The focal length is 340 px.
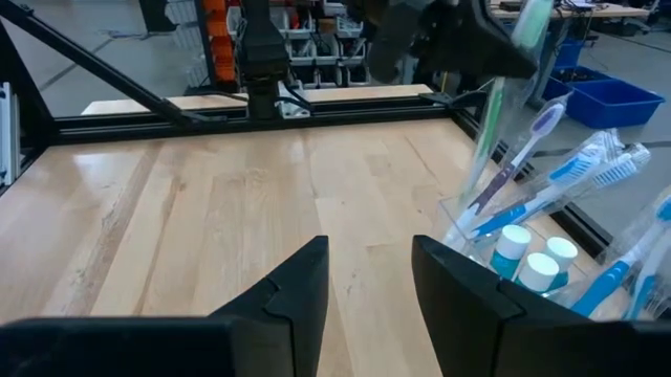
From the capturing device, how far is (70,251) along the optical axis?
1.248 ft

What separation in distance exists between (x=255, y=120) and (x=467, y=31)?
0.45 meters

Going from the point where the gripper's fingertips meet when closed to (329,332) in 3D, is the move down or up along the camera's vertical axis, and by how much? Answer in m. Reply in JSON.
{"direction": "down", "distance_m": 0.113}

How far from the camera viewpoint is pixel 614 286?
0.764 ft

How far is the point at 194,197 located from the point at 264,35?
26.6cm

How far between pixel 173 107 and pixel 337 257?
1.314 ft

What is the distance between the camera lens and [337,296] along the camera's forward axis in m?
0.34

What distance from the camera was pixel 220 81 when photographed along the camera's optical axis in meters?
2.57

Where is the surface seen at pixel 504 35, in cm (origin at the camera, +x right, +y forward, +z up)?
(12.0, 23.9, 11.1)

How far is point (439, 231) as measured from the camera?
0.42m

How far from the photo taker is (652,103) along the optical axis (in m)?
2.45

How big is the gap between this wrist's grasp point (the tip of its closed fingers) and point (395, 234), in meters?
0.31

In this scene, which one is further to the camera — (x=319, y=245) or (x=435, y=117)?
(x=435, y=117)

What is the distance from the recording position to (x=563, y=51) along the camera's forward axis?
2789mm

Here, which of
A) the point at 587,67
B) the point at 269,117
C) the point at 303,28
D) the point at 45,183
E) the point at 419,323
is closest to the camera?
the point at 419,323

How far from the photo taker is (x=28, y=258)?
1.221 ft

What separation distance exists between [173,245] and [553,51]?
3066mm

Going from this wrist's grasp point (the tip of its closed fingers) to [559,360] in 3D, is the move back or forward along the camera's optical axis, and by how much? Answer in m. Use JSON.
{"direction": "back", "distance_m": 0.064}

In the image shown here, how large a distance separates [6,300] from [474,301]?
0.45 metres

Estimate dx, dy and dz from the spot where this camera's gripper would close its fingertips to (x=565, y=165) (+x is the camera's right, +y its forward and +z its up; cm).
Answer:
(16.0, 14.0, 3.7)

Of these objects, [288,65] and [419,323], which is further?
[288,65]

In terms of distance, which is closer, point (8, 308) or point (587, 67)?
point (8, 308)

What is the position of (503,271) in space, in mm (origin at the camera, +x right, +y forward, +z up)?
(140, 283, -68)

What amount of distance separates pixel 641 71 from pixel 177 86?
4174 millimetres

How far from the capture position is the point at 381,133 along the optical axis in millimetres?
619

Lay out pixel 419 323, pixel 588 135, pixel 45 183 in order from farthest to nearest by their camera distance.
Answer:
pixel 588 135, pixel 45 183, pixel 419 323

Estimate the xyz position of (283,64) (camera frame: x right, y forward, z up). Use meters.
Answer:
(-0.086, 0.543, 0.203)
